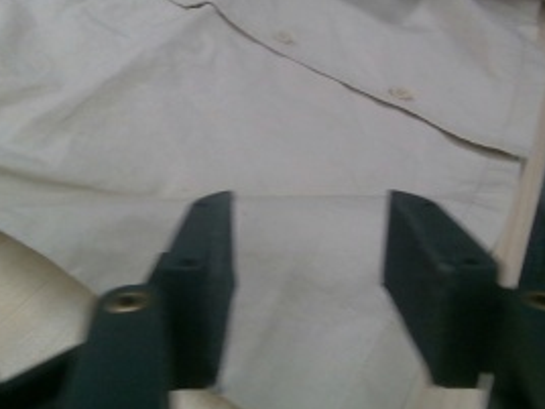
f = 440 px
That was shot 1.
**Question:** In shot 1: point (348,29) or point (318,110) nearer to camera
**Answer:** Point (318,110)

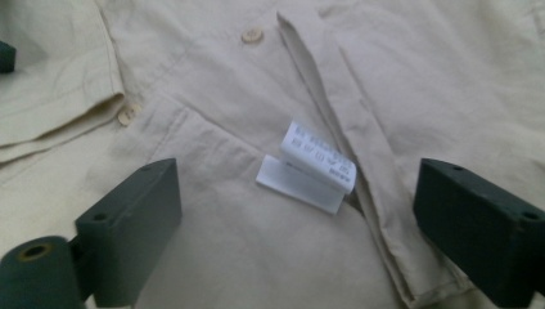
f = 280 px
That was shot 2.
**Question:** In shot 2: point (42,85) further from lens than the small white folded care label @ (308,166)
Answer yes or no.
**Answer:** Yes

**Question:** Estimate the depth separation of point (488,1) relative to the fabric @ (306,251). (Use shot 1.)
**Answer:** 0.17 m

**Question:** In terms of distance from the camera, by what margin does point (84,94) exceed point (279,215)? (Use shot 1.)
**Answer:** 0.04 m

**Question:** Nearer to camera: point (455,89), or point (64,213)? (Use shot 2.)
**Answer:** Point (64,213)

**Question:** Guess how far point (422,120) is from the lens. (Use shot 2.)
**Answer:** 0.12 m

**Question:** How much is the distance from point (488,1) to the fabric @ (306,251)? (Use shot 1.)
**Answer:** 0.29 m

